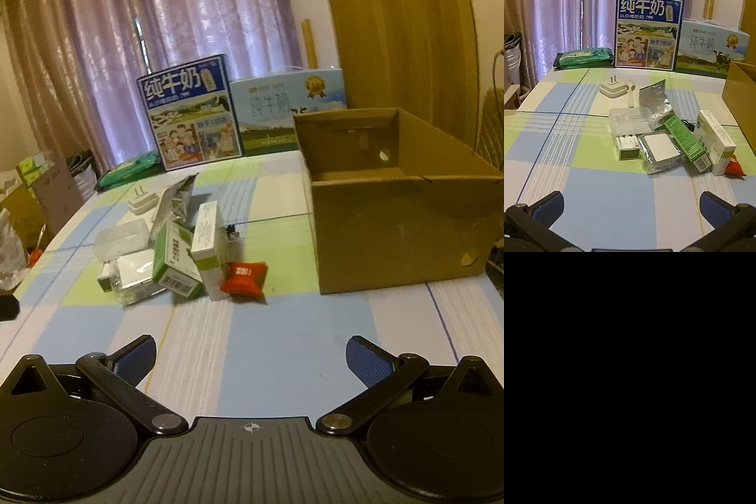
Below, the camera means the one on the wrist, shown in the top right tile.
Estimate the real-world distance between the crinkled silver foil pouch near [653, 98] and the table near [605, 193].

approx. 0.25 metres

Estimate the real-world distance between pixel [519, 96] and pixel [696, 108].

approx. 1.54 metres

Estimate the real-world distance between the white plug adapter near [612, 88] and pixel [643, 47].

approx. 0.25 metres

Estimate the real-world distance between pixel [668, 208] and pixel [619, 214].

approx. 0.08 metres

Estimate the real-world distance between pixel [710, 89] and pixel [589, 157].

approx. 0.48 metres

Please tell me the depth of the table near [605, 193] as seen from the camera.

approx. 0.32 metres

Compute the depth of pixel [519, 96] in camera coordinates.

approx. 1.59 metres

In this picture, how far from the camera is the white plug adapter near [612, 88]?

approx. 0.56 metres

